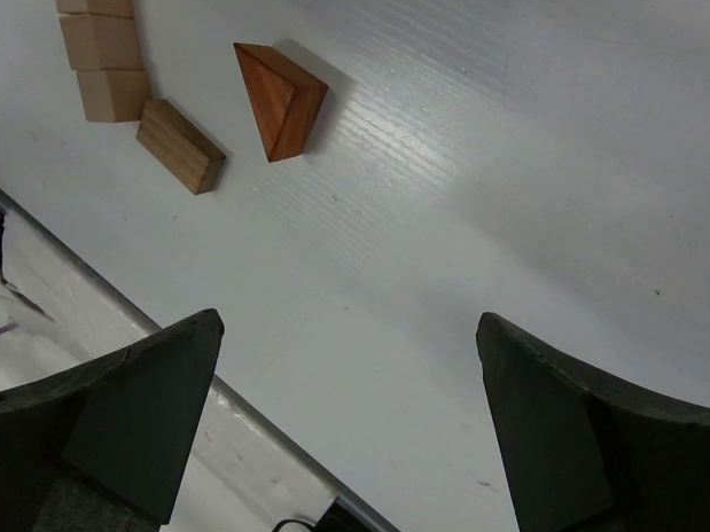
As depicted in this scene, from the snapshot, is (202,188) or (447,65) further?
(202,188)

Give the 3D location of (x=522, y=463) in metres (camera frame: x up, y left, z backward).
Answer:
(-0.047, -0.040, -0.106)

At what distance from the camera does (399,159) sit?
22.9 cm

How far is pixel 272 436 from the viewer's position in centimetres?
35.7

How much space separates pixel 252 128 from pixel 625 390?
239mm

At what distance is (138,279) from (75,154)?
11.0 centimetres

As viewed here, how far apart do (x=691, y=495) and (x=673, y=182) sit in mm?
160

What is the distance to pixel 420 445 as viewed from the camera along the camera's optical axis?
0.29 meters

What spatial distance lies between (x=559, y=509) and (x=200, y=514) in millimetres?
510

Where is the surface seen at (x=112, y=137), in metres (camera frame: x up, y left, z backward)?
(0.094, 0.177, -0.330)

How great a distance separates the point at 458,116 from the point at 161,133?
0.19 m

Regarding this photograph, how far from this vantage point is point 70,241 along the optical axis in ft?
1.33

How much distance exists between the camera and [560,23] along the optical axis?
176 millimetres

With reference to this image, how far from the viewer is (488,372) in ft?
0.45

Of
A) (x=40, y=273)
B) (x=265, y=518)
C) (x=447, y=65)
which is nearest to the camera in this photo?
(x=447, y=65)

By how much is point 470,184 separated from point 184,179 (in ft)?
0.59

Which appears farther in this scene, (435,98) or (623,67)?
(435,98)

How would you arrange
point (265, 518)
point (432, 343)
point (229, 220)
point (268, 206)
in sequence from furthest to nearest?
1. point (265, 518)
2. point (229, 220)
3. point (268, 206)
4. point (432, 343)

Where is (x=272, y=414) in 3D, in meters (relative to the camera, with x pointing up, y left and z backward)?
(-0.115, 0.064, -0.352)

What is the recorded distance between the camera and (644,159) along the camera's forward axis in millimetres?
178

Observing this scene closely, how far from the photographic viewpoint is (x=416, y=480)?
11.83 inches

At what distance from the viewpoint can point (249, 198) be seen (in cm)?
28.6

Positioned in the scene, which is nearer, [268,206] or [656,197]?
[656,197]
